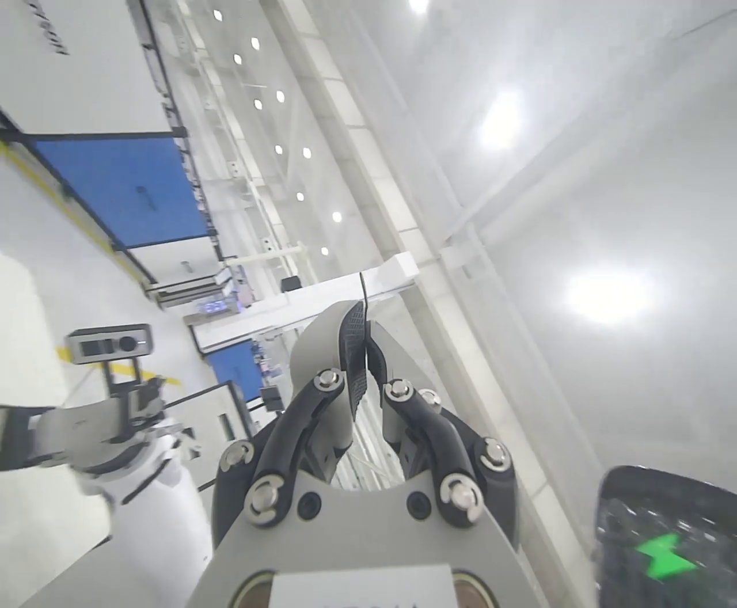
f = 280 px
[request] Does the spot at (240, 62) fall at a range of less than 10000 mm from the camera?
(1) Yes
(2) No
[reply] (1)
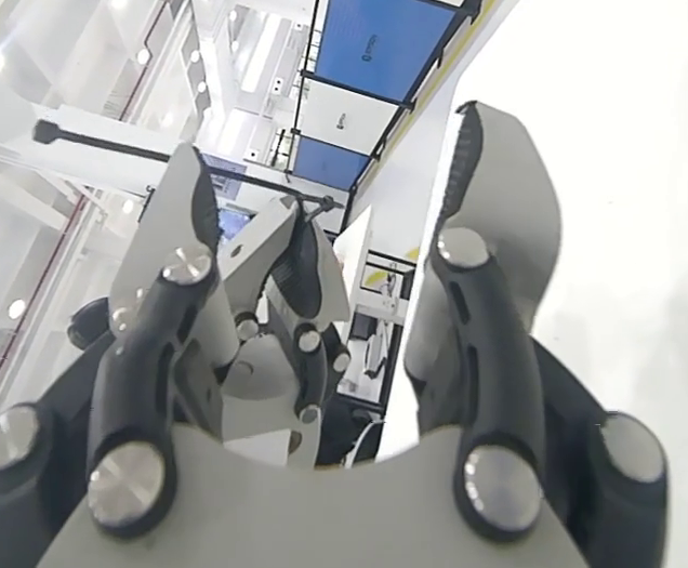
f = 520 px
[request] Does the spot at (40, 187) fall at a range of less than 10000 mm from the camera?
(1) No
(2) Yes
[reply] (2)
